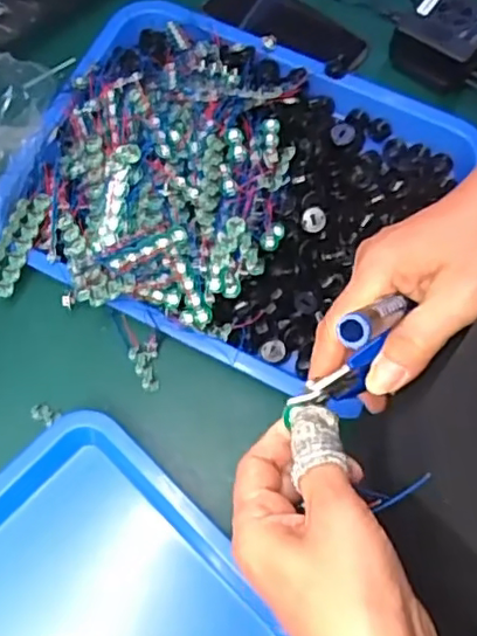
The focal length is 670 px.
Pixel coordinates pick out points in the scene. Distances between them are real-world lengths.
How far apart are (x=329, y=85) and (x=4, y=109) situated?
0.980ft

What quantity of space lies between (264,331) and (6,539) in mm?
272

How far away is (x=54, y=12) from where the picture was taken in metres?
0.65

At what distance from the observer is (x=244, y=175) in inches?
21.51

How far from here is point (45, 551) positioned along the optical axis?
0.55 meters

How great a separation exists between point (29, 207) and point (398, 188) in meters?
0.32

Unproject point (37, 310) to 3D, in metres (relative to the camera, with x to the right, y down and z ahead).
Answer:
(-0.184, -0.007, 0.601)

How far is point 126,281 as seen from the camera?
20.08 inches

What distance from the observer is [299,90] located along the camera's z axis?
0.61 metres

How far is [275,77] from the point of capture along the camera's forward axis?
632mm

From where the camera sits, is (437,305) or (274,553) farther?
(437,305)

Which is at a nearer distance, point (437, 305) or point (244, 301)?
point (437, 305)

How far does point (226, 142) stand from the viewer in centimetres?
54.8

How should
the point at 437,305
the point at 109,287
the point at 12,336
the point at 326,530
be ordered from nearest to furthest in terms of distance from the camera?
the point at 326,530 → the point at 437,305 → the point at 109,287 → the point at 12,336

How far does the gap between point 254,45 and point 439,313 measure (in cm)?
41.6

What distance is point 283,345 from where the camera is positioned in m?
0.56

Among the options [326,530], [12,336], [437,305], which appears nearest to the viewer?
[326,530]

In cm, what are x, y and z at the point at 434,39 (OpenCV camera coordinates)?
(17.9, -25.8, 63.3)

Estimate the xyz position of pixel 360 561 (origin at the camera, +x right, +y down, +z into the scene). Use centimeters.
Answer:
(4.6, 9.3, 26.4)

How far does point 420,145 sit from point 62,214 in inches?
13.26

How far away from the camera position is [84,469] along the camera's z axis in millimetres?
553

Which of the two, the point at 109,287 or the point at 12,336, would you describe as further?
the point at 12,336

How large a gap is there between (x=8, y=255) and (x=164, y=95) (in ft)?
0.63
